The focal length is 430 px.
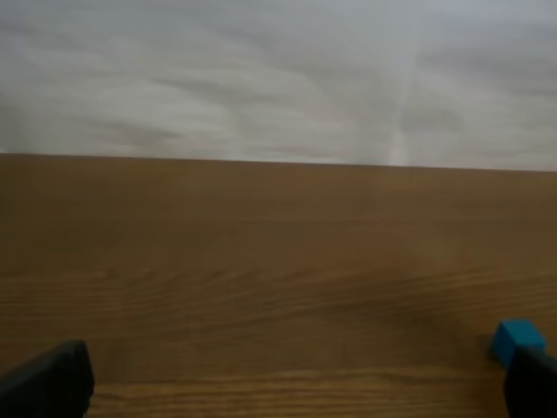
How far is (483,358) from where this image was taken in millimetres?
336

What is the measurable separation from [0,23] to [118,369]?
0.448 meters

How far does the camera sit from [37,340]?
0.323 m

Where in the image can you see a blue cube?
(517, 340)

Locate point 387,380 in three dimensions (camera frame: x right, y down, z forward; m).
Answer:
(0.080, 0.125, 0.312)

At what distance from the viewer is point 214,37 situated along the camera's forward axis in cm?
55.4

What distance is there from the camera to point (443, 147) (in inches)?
26.29

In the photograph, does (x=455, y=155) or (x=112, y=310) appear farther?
(x=455, y=155)

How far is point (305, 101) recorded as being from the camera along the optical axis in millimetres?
611

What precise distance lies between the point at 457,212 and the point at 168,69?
0.422 metres

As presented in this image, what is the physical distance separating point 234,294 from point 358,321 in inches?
4.32

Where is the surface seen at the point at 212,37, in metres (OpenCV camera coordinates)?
(-0.084, -0.218, 0.554)

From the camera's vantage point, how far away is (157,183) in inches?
22.06

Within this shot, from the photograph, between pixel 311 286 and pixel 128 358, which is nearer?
pixel 128 358

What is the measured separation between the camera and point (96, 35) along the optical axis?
21.11 inches

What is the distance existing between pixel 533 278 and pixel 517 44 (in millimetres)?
352

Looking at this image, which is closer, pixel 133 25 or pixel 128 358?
pixel 128 358

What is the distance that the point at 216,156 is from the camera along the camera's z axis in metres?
0.638
